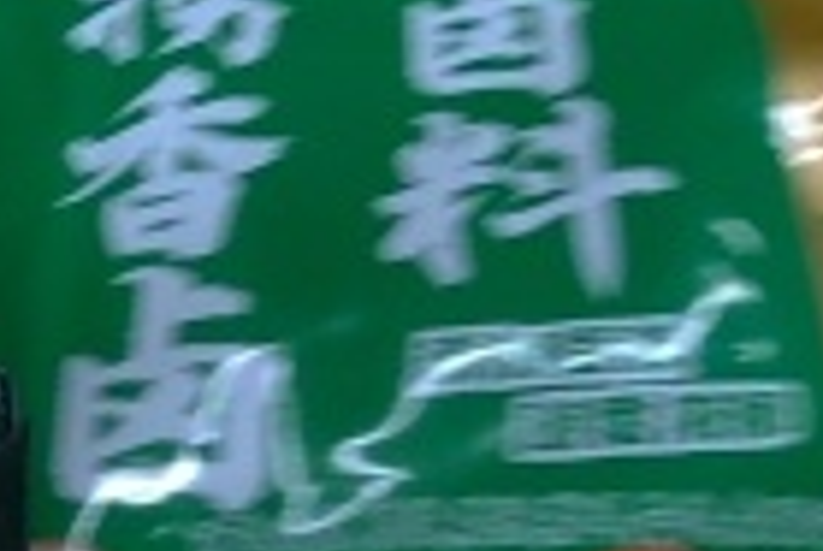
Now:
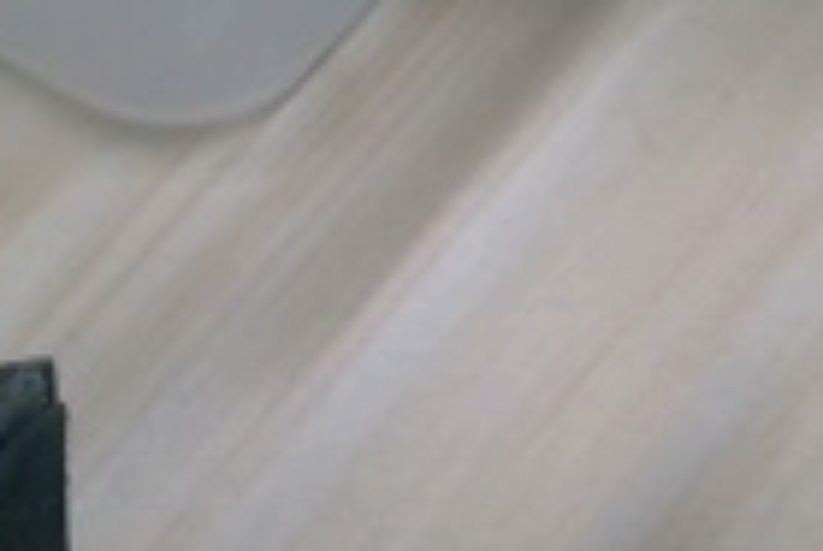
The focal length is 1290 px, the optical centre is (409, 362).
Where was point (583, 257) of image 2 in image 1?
out of view
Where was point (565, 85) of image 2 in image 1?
out of view
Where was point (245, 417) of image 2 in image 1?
out of view
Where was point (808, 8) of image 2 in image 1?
out of view
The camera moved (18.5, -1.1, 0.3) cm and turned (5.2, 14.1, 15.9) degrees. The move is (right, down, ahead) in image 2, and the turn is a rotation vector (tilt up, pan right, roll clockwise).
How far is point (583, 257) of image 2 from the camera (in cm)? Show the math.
Same point in image 1: out of view, so can't triangulate
Estimated depth ~ 17.4 cm
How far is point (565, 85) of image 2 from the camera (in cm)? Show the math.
Same point in image 1: out of view, so can't triangulate
Estimated depth ~ 18.9 cm
